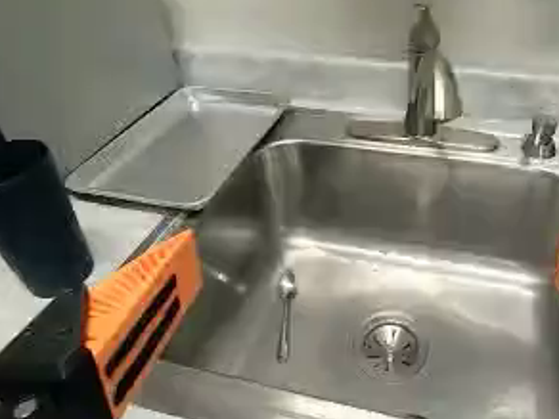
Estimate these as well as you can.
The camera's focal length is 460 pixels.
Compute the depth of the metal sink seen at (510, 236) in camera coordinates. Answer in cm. 71.8 cm
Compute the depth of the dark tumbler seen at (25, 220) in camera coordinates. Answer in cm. 53.1 cm
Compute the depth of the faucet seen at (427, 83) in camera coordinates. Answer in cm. 49.5 cm
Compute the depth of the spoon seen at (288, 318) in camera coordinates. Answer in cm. 78.3 cm
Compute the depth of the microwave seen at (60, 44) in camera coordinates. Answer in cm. 67.1 cm
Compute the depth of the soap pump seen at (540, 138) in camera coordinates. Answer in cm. 65.1 cm
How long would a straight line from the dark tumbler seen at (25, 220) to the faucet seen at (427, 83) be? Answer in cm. 44.9 cm
